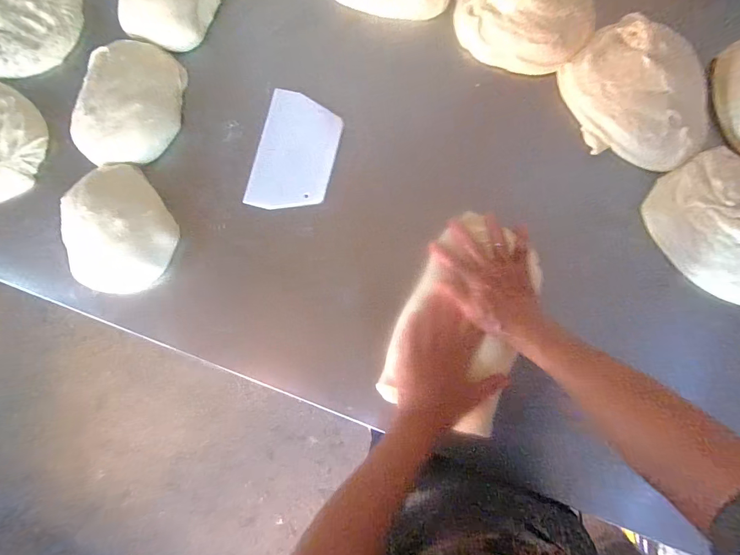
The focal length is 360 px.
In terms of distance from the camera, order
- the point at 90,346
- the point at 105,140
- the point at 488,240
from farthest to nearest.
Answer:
the point at 90,346 → the point at 105,140 → the point at 488,240

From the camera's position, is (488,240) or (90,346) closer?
(488,240)

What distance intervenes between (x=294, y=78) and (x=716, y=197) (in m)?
0.62

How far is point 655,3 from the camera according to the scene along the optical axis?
0.56m

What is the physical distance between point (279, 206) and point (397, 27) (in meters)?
0.34

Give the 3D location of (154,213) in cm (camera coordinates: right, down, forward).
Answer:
(-33.3, -9.8, 55.0)

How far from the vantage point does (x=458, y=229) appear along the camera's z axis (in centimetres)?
50.7

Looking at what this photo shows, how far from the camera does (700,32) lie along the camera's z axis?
58.0 cm

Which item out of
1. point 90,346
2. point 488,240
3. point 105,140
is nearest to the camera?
point 488,240

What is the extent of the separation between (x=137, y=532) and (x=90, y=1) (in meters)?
1.83

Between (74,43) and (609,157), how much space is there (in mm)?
894

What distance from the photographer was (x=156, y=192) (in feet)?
1.84

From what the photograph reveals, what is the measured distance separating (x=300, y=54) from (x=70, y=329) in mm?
1301

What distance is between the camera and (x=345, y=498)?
382 mm

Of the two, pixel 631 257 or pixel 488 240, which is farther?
pixel 631 257

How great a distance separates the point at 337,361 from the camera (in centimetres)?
70.6

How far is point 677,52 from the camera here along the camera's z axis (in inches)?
18.30

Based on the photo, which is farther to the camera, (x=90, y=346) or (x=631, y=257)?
(x=90, y=346)

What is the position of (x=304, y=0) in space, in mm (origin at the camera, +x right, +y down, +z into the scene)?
(-108, -455, 584)

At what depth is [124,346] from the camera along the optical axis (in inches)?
54.28

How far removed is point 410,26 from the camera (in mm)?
569

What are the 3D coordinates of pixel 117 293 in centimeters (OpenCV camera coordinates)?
(-40.0, 2.5, 56.3)

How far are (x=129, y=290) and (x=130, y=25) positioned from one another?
1.381 ft
